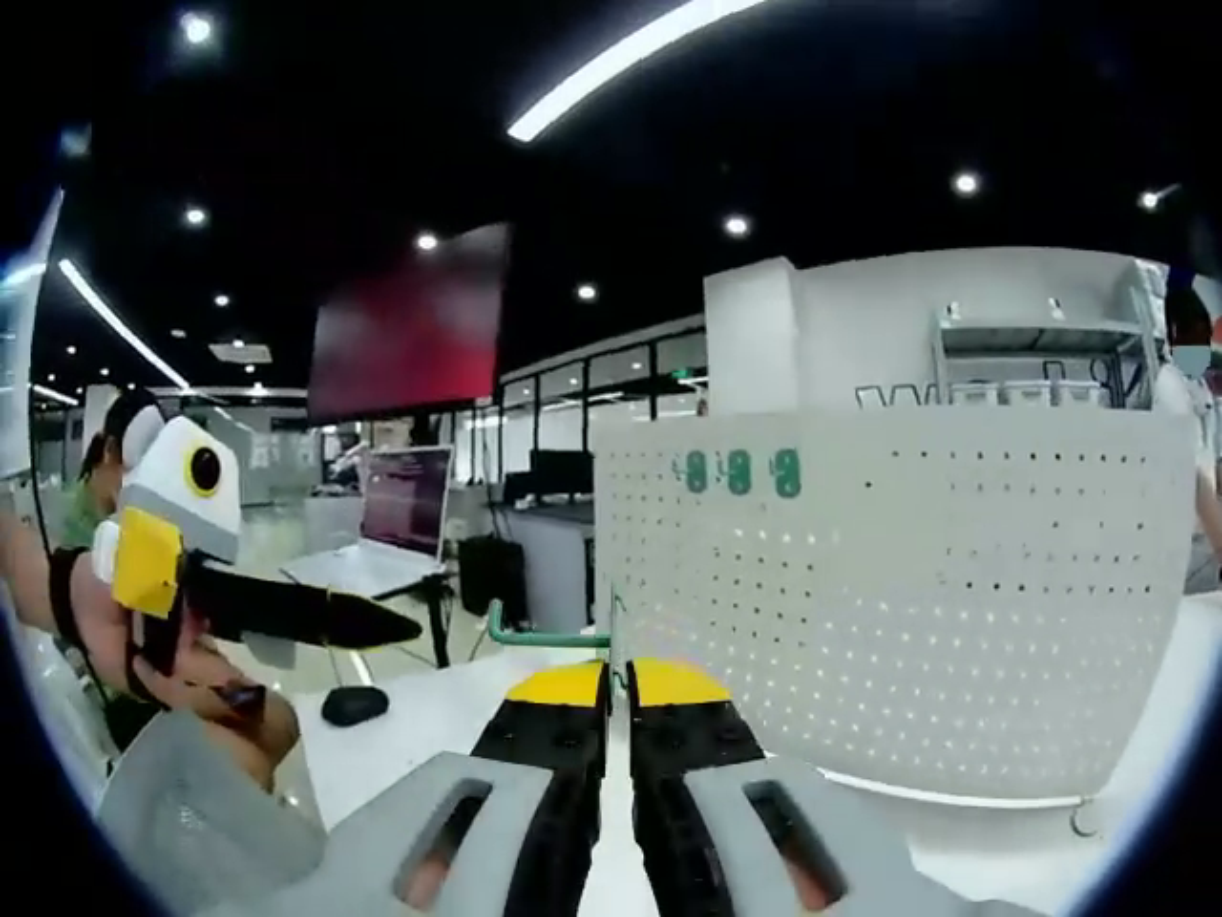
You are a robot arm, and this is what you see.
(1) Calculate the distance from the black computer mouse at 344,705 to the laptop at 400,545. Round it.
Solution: ~46cm
